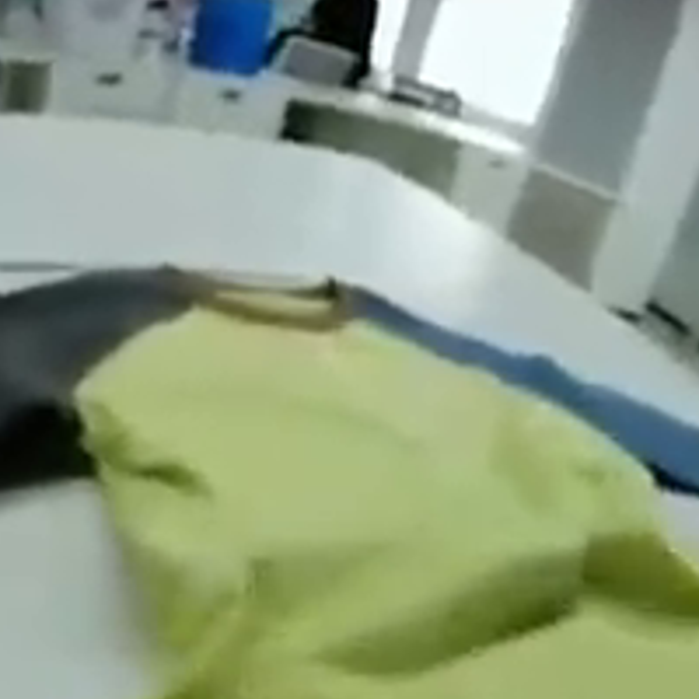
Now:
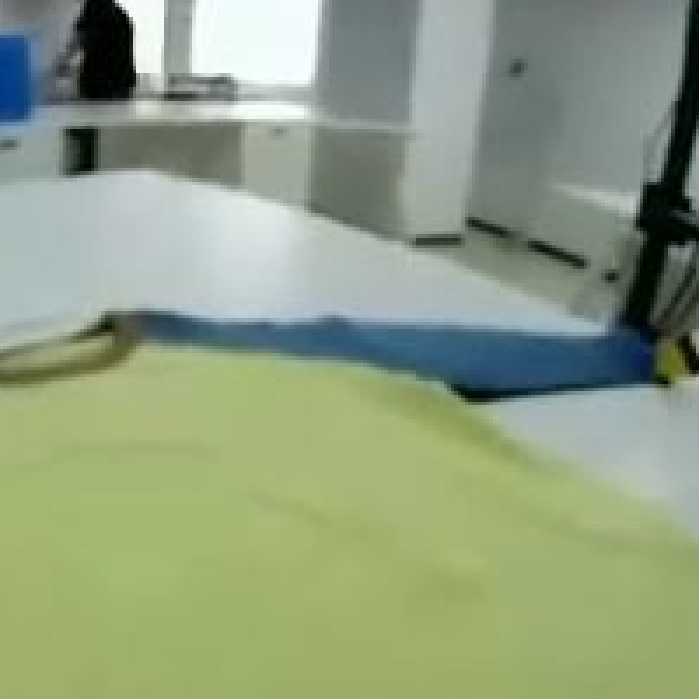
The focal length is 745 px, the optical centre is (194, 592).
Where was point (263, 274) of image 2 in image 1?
[466, 292]
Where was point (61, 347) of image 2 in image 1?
[279, 297]
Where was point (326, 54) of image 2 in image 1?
[555, 100]
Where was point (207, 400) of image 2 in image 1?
[416, 393]
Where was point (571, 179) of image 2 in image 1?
out of view
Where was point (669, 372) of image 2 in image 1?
out of view
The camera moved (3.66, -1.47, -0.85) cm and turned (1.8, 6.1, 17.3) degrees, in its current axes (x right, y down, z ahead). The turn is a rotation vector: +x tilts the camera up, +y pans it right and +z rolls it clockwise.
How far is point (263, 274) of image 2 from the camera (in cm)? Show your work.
Same point in image 1: (466, 292)
Lens distortion: too large to triangulate
Estimated depth ≈ 62.5 cm
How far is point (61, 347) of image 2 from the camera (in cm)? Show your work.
Same point in image 1: (279, 297)
Lens distortion: too large to triangulate
Estimated depth ≈ 45.7 cm
